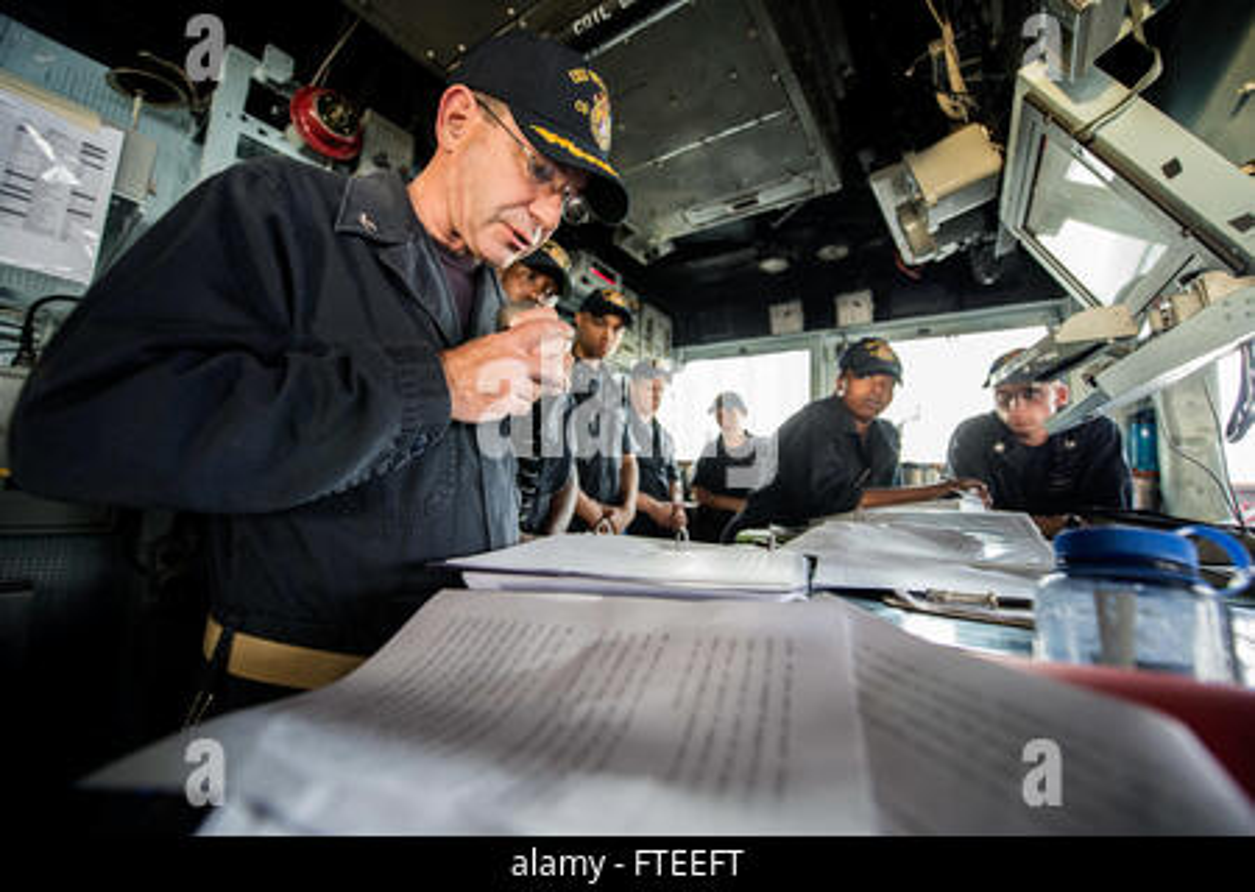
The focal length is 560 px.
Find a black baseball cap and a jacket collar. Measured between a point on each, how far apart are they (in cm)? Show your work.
Black baseball cap: at (553, 107), depth ≈ 61.4 cm
Jacket collar: at (414, 252), depth ≈ 57.0 cm
Difference across the image ≈ 22.2 cm
Depth difference = 61.4 - 57.0 = 4.4 cm
Straight-line distance = √(difference across the image² + depth difference²) = √(22.2² + 4.4²) = 22.6 cm
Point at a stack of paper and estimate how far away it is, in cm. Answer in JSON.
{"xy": [640, 567], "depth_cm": 44.2}
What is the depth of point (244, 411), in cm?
40.2
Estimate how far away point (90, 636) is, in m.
0.860
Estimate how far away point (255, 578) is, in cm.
49.4
